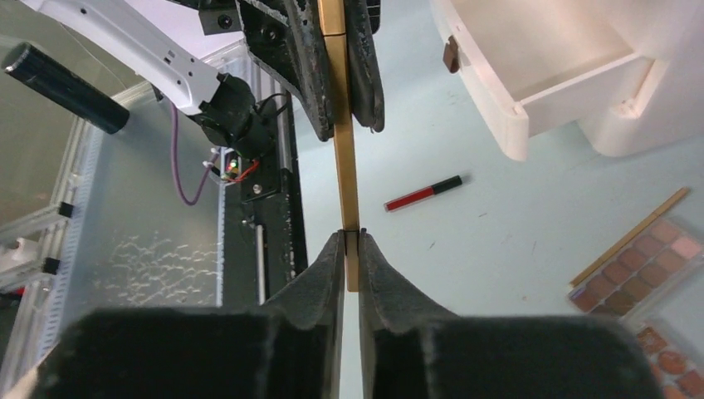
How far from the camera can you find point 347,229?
13.9 cm

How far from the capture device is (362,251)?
119mm

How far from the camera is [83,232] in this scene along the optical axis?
0.70m

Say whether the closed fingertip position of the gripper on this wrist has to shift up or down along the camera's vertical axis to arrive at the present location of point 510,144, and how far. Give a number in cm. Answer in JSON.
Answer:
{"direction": "up", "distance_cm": 7.1}

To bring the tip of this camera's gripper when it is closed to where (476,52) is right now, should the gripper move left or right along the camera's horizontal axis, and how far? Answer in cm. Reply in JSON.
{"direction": "right", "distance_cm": 12.0}

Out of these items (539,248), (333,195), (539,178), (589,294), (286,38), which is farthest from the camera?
(333,195)

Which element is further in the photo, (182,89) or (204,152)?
(204,152)

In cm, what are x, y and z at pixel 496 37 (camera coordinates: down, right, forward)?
(-19.3, 16.9, 42.4)

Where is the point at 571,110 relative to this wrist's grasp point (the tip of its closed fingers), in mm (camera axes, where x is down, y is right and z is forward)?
(-100, 204, 182)

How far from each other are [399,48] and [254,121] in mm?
267

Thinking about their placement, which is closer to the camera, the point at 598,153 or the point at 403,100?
the point at 598,153

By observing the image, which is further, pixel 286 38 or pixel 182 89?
pixel 182 89

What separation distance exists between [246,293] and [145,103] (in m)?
0.56

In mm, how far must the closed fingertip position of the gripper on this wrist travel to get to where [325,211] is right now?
368

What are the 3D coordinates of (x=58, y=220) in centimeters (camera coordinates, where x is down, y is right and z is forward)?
(4.3, -61.1, 72.9)

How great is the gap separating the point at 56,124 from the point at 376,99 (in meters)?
1.13

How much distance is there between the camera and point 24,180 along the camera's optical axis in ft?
4.04

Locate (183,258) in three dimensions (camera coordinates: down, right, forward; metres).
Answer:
(0.095, -0.277, 0.574)

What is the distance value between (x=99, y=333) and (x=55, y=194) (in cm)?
98.2

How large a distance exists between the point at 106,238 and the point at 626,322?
795 mm

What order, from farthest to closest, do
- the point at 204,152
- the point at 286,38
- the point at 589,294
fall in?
the point at 204,152, the point at 589,294, the point at 286,38

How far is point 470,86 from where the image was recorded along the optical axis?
0.39 m

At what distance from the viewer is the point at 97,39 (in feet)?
1.28

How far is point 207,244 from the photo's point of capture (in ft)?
1.86

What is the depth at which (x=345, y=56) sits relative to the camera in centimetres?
10.0

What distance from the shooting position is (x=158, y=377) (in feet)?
0.10

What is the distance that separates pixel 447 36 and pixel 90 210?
0.74 metres
